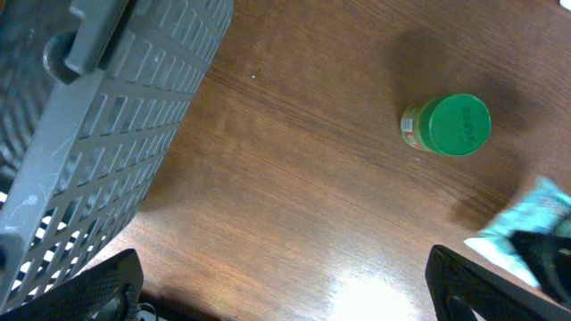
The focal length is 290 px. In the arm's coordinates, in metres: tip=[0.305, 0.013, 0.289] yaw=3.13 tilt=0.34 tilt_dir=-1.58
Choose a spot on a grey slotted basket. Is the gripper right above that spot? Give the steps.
Grey slotted basket: pixel (113, 114)
Spot straight below the gripper: (285, 161)
Gap right in the image ≈ -0.110 m
Gap up in the image ≈ 0.052 m
Image right, in the arm's axes = (cos(yaw), sin(yaw)) = (cos(3.13), sin(3.13)) = (-1.000, 0.012)
Image up, in the arm's axes = (-sin(yaw), cos(yaw)) = (-0.012, -1.000)
Move = gap right * image right + gap up * image up = -0.110 * (-1.000, 0.012) + 0.052 * (-0.012, -1.000) = (0.109, -0.053) m
Target = tip + move = (0.305, 0.013) + (0.109, -0.053) = (0.414, -0.040) m
Distance to move = sqrt(0.109^2 + (-0.053)^2) = 0.121 m
Lined up (within 0.02 m)? 0.121 >= 0.02, so no
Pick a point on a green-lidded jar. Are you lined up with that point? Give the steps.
Green-lidded jar: pixel (447, 123)
Spot straight below the gripper: (285, 161)
Gap right in the image ≈ 0.169 m
Gap up in the image ≈ 0.053 m
Image right, in the arm's axes = (cos(yaw), sin(yaw)) = (cos(3.13), sin(3.13)) = (-1.000, 0.012)
Image up, in the arm's axes = (-sin(yaw), cos(yaw)) = (-0.012, -1.000)
Move = gap right * image right + gap up * image up = 0.169 * (-1.000, 0.012) + 0.053 * (-0.012, -1.000) = (-0.170, -0.051) m
Target = tip + move = (0.305, 0.013) + (-0.170, -0.051) = (0.135, -0.038) m
Distance to move = sqrt((-0.170)^2 + (-0.051)^2) = 0.177 m
Lined up (within 0.02 m)? 0.177 >= 0.02, so no
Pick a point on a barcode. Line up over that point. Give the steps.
Barcode: pixel (407, 121)
Spot straight below the gripper: (285, 161)
Gap right in the image ≈ 0.150 m
Gap up in the image ≈ 0.056 m
Image right, in the arm's axes = (cos(yaw), sin(yaw)) = (cos(3.13), sin(3.13)) = (-1.000, 0.012)
Image up, in the arm's axes = (-sin(yaw), cos(yaw)) = (-0.012, -1.000)
Move = gap right * image right + gap up * image up = 0.150 * (-1.000, 0.012) + 0.056 * (-0.012, -1.000) = (-0.151, -0.054) m
Target = tip + move = (0.305, 0.013) + (-0.151, -0.054) = (0.154, -0.041) m
Distance to move = sqrt((-0.151)^2 + (-0.054)^2) = 0.160 m
Already lined up (within 0.02 m)? 0.160 >= 0.02, so no
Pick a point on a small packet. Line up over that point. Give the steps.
Small packet: pixel (536, 214)
Spot straight below the gripper: (285, 161)
Gap right in the image ≈ 0.320 m
Gap up in the image ≈ -0.059 m
Image right, in the arm's axes = (cos(yaw), sin(yaw)) = (cos(3.13), sin(3.13)) = (-1.000, 0.012)
Image up, in the arm's axes = (-sin(yaw), cos(yaw)) = (-0.012, -1.000)
Move = gap right * image right + gap up * image up = 0.320 * (-1.000, 0.012) + (-0.059) * (-0.012, -1.000) = (-0.319, 0.063) m
Target = tip + move = (0.305, 0.013) + (-0.319, 0.063) = (-0.014, 0.076) m
Distance to move = sqrt((-0.319)^2 + 0.063^2) = 0.325 m
Already lined up (within 0.02 m)? 0.325 >= 0.02, so no
